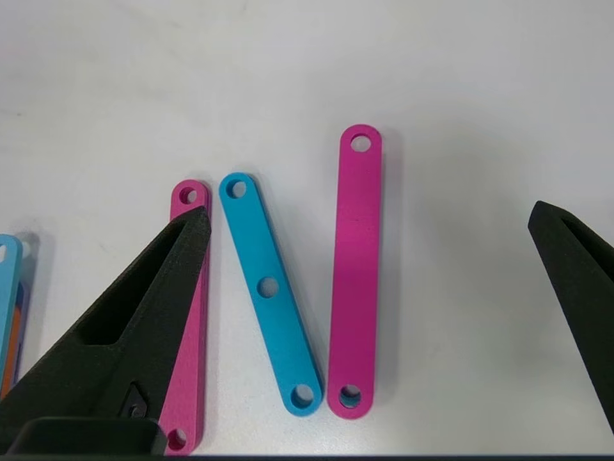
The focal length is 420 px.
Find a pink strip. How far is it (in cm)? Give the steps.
Location: (350, 392)
Edges: (349, 418), (364, 125)
Size in pixels = sqrt((364 - 349)^2 + (418 - 125)^2) = 293 px
True size: about 13.0 cm
Depth = focal length * true size / size in pixels = 420 * 13.0 / 293 = 18.6 cm
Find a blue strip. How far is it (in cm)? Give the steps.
Location: (293, 367)
Edges: (234, 173), (308, 414)
Size in pixels = sqrt((308 - 234)^2 + (414 - 173)^2) = 252 px
True size: about 11.6 cm
Depth = focal length * true size / size in pixels = 420 * 11.6 / 252 = 19.3 cm
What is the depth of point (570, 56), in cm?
20.5
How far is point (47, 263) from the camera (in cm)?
21.3
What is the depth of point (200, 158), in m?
0.215
